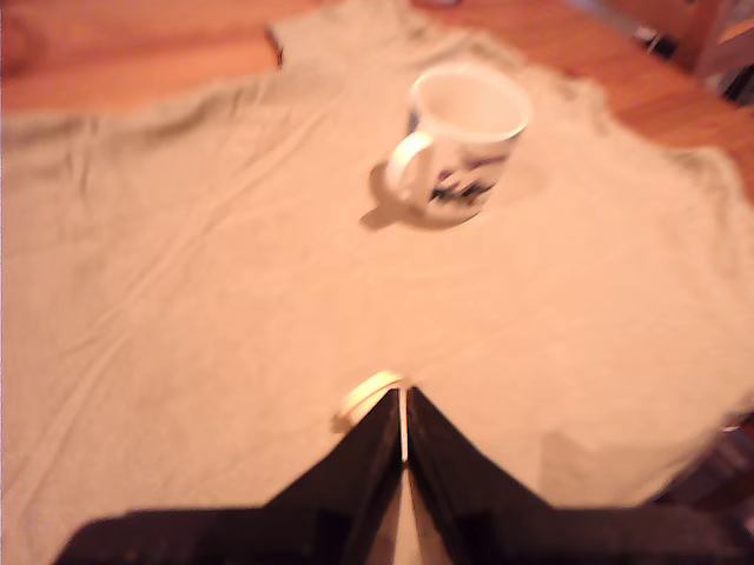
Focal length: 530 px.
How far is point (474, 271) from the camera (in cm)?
37.1
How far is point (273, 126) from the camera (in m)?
0.437
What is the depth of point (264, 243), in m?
0.356
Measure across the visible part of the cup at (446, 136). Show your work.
True span ≈ 7.1 cm
Opposite edges: (409, 118), (503, 164)
Apparent span = sqrt((503 - 409)^2 + (164 - 118)^2) = 105 px
